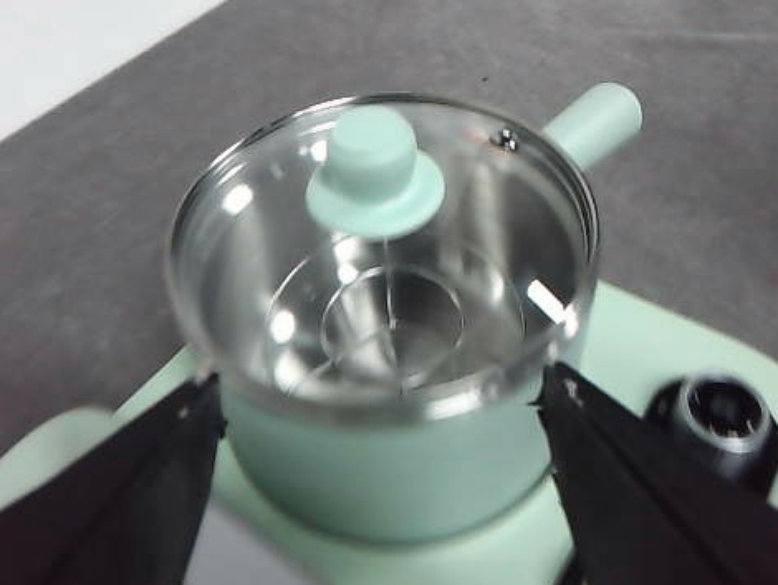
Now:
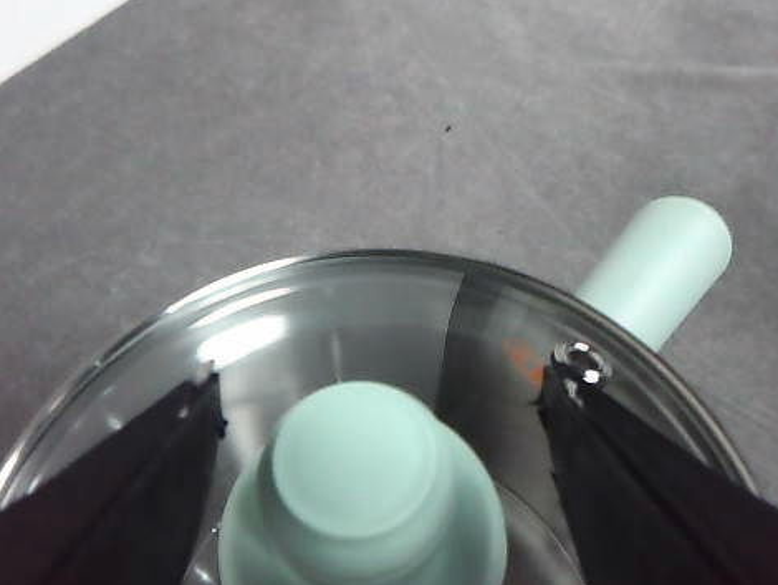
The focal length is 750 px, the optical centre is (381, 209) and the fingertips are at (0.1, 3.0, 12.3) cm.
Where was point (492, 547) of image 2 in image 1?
[435, 190]
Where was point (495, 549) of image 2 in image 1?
[436, 192]
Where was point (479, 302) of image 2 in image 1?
[454, 115]
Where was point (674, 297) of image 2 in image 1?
[595, 143]
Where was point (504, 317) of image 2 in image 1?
[467, 122]
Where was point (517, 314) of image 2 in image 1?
[474, 121]
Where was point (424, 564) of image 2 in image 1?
[396, 175]
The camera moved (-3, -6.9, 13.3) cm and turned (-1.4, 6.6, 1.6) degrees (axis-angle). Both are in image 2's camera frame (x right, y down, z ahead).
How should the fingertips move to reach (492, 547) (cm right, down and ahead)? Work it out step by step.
Match in image 1: (435, 190)
Lens distortion: small
Corrected for the turn = (435, 190) rotated by (1.4, -6.6, -1.6) degrees = (348, 171)
Shift in y = 171 − 547 = -376 px
Pixels from centre = 171 − 209 = -38 px
Depth = (focal length × move down − pixels from centre × move ahead) ÷ shift = (750 × (-6.9) − (-38) × 13.3) ÷ (-376) = (-5175 − (-505.4)) ÷ (-376) = -4669.6 ÷ (-376) = 12.4 cm
Right of the camera = (x − centre x) × depth ÷ focal length = (492 − 381) × 12.4 ÷ 750 = 1.8 cm
Down from the camera = (y − centre y) × depth ÷ focal length = (547 − 209) × 12.4 ÷ 750 = 5.6 cm
From the fingertips = (right, down, depth) − fingertips = (1.8, 5.6, 12.4) − (0.1, 3.0, 12.3) = (1.7, 2.6, 0.1) cm
Between the fingers? no
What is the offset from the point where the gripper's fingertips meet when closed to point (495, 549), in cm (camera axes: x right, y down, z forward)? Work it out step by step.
Match in image 1: (436, 192)
Lens distortion: small
Corrected for the turn = (436, 192) rotated by (1.4, -6.6, -1.6) degrees = (349, 173)
Shift in y = 173 − 549 = -376 px
Pixels from centre = 173 − 209 = -36 px
Depth = (focal length × move down − pixels from centre × move ahead) ÷ shift = (750 × (-6.9) − (-36) × 13.3) ÷ (-376) = (-5175 − (-478.8)) ÷ (-376) = -4696.2 ÷ (-376) = 12.5 cm
Right of the camera = (x − centre x) × depth ÷ focal length = (495 − 381) × 12.5 ÷ 750 = 1.9 cm
Down from the camera = (y − centre y) × depth ÷ focal length = (549 − 209) × 12.5 ÷ 750 = 5.7 cm
From the fingertips = (right, down, depth) − fingertips = (1.9, 5.7, 12.5) − (0.1, 3.0, 12.3) = (1.8, 2.7, 0.2) cm
Between the fingers? no
